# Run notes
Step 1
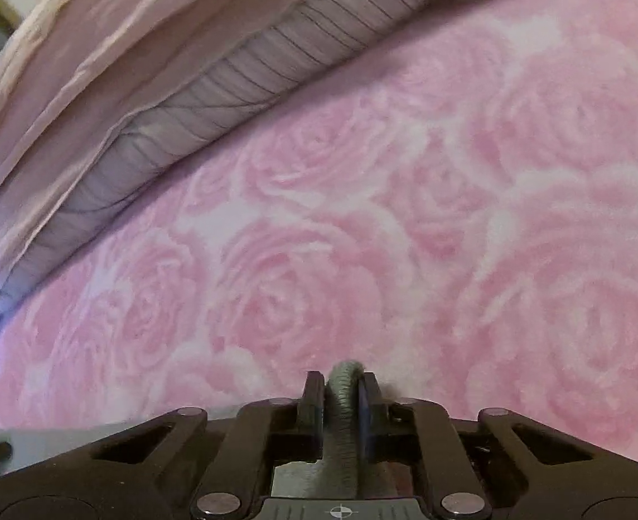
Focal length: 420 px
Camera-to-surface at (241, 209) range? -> around 0.242 meters
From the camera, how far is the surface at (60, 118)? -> around 0.318 meters
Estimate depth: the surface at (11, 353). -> around 0.385 meters
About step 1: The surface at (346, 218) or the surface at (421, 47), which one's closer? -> the surface at (346, 218)
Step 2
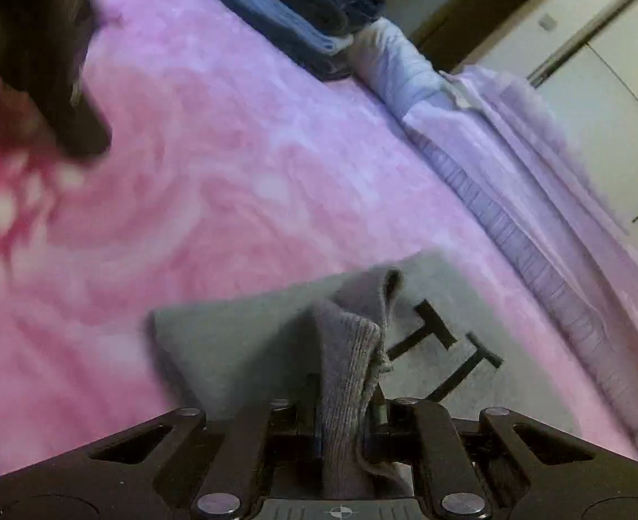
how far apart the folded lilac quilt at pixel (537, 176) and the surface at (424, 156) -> around 0.209 meters
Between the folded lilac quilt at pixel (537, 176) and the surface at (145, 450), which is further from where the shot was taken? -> the folded lilac quilt at pixel (537, 176)
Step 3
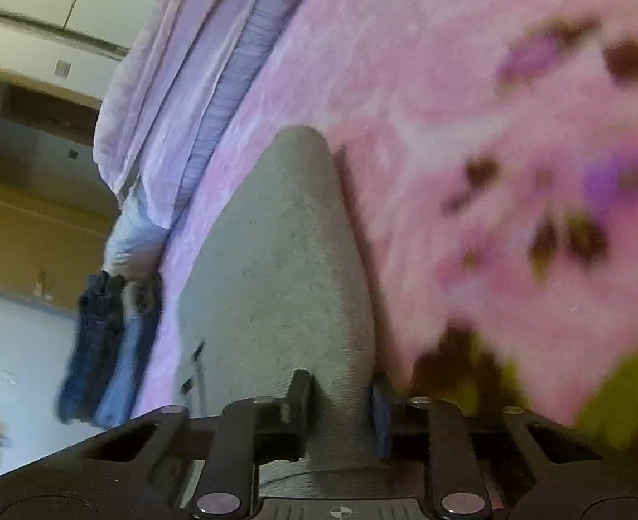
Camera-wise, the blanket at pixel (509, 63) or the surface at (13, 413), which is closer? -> the blanket at pixel (509, 63)
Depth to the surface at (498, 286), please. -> around 0.128 meters
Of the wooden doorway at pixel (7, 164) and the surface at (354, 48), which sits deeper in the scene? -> the wooden doorway at pixel (7, 164)
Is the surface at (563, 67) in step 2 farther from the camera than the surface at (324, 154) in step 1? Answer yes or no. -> yes
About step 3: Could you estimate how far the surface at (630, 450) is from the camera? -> around 0.072 meters
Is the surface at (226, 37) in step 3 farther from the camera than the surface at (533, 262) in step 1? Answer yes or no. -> yes
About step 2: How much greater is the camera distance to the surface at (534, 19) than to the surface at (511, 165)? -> around 1.025 meters
